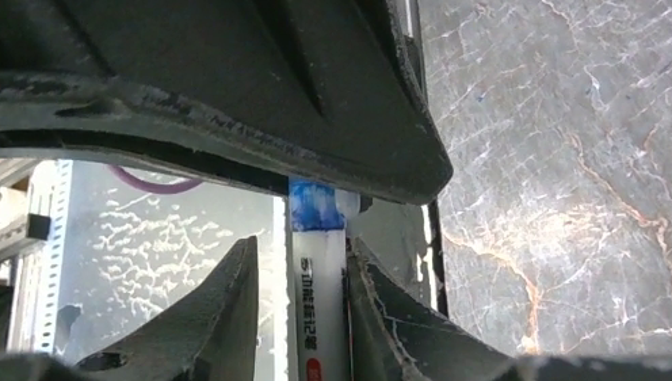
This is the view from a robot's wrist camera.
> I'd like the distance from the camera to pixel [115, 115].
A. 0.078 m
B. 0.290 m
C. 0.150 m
A.
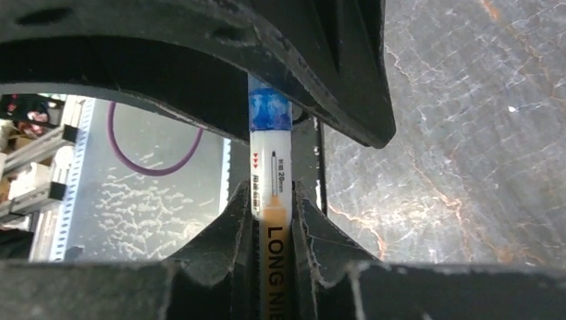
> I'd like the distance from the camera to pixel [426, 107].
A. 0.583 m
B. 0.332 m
B.
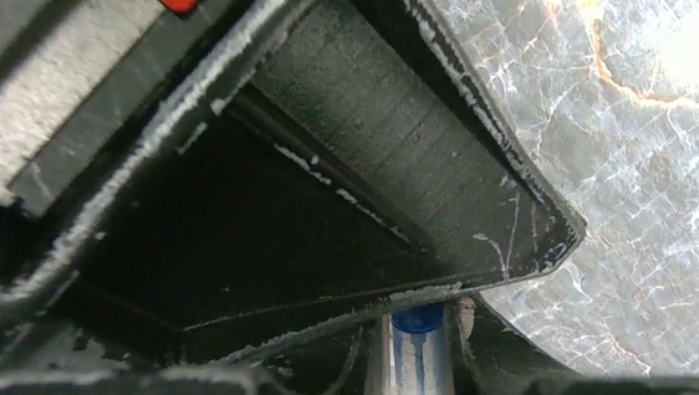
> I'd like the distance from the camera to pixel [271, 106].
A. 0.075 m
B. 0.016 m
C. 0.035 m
A.
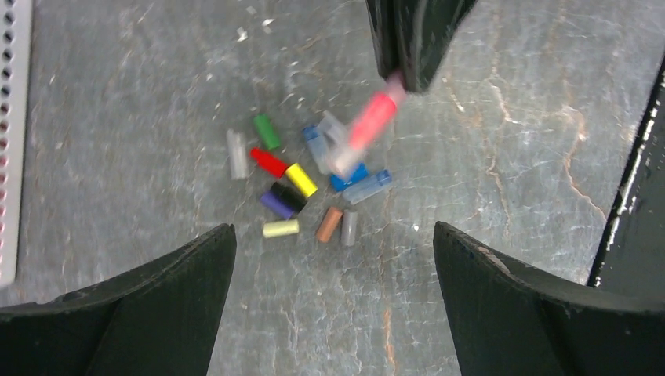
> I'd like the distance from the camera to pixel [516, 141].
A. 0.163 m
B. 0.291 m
B.
